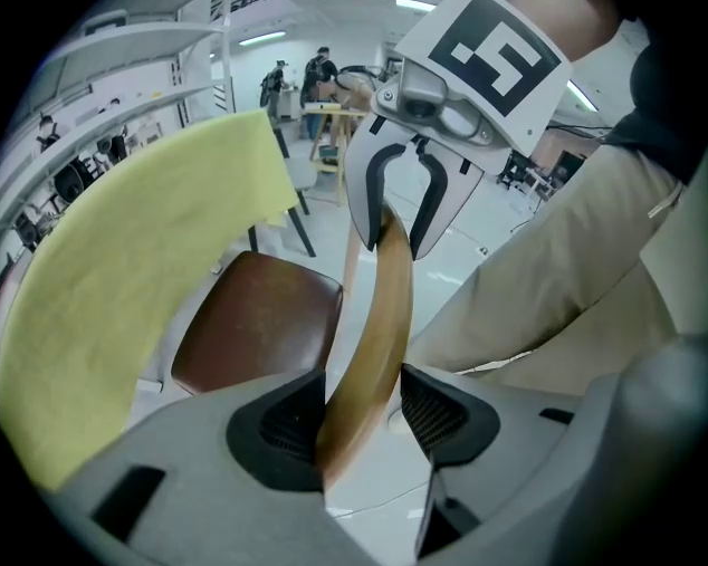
Need to know the nearer one: the point at (341,208) or the point at (226,207). Tell me briefly.
The closer one is the point at (226,207).
How far is the point at (457,184) from the point at (333,251)? (Unit: inches) Tell me briefly.
It comes to 38.8 inches.
Tell me how far into the scene the point at (333,251) sits, measured from the camera. (Unit: inches) Tell me briefly.
About 41.7 inches.
Not the pixel distance, the real one: how far is the point at (230,242) from the point at (446,180)? (Unit: inches) Tell me briefly.
That's roughly 16.3 inches.
Which sits further from the lens, the point at (230,242) or the point at (457,184)? Tell me briefly.
The point at (230,242) lies farther out.
Which is further off, the point at (446,180) or the point at (505,195)? Tell me briefly.
the point at (505,195)
